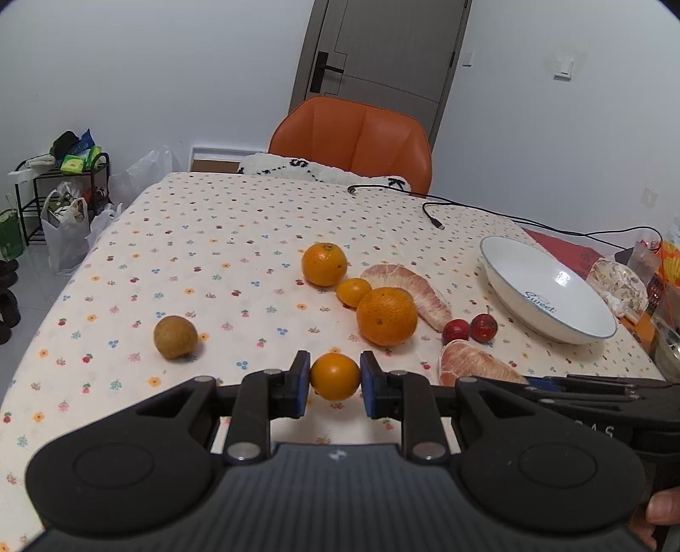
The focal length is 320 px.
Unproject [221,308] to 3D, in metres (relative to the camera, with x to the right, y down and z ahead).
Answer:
(-0.085, 0.018, 0.221)

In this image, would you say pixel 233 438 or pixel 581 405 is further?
pixel 581 405

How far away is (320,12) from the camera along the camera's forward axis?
1180 millimetres

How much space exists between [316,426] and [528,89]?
4.996 ft

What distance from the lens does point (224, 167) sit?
1495mm

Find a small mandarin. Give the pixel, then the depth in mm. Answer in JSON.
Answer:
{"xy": [334, 375], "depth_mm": 134}

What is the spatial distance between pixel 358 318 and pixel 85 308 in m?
0.207

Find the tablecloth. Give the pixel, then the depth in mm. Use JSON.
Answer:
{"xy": [204, 254], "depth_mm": 275}

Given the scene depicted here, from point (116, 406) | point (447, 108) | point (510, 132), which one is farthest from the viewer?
point (447, 108)

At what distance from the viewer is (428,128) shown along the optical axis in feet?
5.550

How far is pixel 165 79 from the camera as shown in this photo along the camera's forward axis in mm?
1206

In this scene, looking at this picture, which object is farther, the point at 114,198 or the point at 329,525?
the point at 114,198

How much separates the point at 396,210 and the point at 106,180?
1.676m

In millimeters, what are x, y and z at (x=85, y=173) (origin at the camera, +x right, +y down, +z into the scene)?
(-1285, -566, 1157)

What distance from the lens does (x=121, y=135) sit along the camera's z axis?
1.291 metres

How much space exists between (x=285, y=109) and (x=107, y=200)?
1104 millimetres

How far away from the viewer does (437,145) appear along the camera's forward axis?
171.5 cm

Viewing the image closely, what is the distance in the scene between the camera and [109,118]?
3.974 feet

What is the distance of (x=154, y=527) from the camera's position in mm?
34
